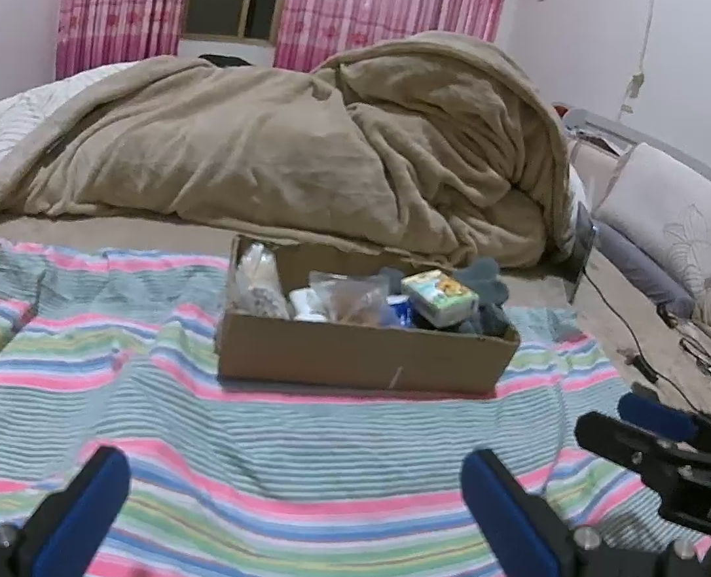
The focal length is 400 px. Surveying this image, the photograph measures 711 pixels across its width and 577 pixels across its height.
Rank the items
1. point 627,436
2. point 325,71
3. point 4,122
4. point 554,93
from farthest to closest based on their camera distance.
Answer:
point 554,93
point 325,71
point 4,122
point 627,436

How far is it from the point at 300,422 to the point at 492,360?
17.8 cm

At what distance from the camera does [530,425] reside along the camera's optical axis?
13.40 inches

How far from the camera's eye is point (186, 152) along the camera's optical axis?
1.677 feet

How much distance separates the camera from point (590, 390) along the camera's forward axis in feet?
1.419

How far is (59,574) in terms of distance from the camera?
0.051 metres

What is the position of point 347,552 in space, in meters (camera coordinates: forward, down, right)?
(0.224, 0.173, 0.001)

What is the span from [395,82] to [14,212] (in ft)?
2.153

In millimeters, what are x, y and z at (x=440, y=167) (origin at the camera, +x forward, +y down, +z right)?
(617, -195, 140)

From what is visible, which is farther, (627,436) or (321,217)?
(321,217)

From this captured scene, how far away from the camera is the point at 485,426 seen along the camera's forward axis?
328 mm

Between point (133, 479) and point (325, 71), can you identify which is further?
point (325, 71)

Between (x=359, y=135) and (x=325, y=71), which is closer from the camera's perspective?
(x=359, y=135)

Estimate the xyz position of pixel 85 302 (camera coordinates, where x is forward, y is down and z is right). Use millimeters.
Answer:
(337, 7, -268)

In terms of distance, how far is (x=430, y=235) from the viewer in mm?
637

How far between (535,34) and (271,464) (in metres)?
3.140

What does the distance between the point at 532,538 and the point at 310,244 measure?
0.338 meters

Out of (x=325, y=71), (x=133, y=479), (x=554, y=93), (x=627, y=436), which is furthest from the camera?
(x=554, y=93)

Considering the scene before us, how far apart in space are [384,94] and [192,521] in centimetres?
67.3

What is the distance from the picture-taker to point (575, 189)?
0.934 meters

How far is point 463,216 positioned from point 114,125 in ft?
1.921

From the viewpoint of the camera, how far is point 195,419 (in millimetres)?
244

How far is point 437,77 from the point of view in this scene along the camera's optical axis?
58.2cm
